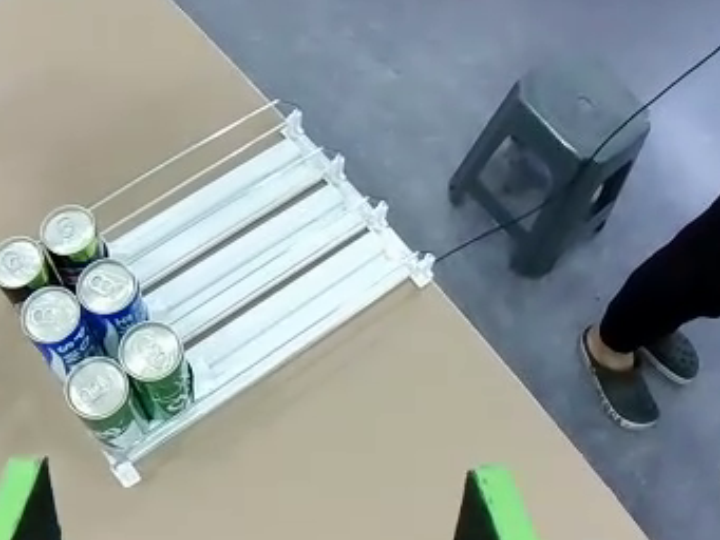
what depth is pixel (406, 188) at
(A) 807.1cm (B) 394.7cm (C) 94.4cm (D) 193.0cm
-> D
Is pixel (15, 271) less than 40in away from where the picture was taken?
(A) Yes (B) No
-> A
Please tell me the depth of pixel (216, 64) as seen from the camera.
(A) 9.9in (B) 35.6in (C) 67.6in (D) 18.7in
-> B
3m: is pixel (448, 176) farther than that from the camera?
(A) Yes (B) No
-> B
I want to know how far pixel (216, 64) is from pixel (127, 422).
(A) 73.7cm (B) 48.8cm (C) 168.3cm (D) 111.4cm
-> B
